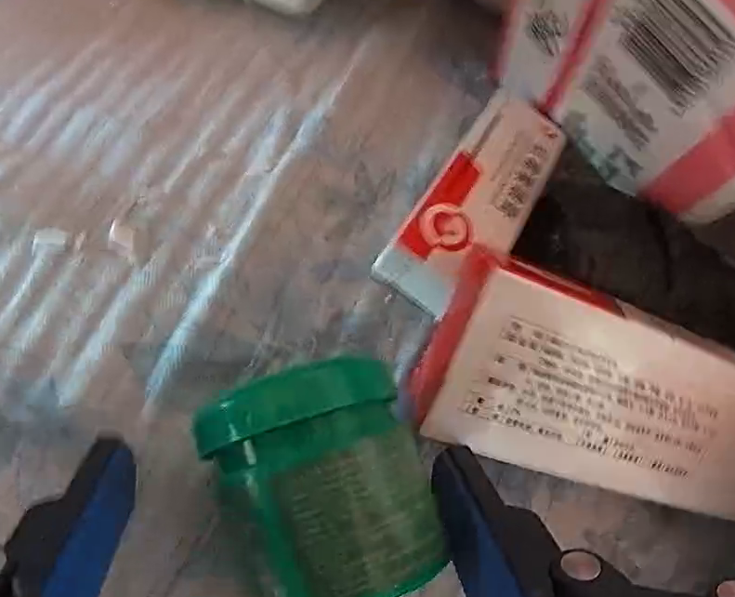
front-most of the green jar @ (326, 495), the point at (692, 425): green jar @ (326, 495)
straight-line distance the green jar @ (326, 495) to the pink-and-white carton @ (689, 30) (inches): 4
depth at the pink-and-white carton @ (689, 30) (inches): 4
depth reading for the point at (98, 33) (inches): 6
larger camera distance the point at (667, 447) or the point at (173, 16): point at (173, 16)
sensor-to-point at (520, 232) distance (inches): 6
